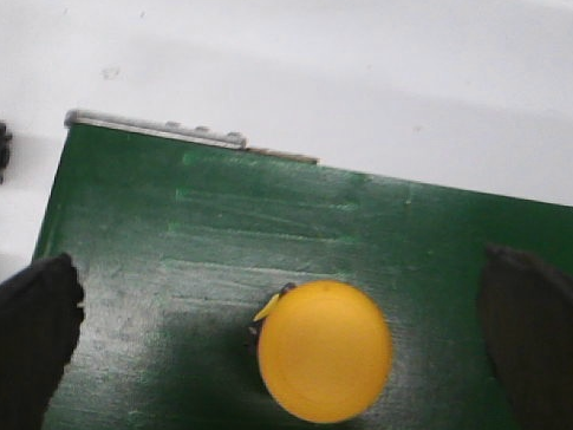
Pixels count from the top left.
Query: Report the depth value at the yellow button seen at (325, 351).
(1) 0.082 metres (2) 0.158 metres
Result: 2
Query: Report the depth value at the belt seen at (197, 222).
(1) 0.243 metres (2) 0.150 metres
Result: 1
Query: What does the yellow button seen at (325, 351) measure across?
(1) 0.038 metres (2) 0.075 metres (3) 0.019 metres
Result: 1
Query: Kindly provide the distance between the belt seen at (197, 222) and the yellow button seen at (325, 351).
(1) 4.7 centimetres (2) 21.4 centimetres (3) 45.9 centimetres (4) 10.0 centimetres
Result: 4
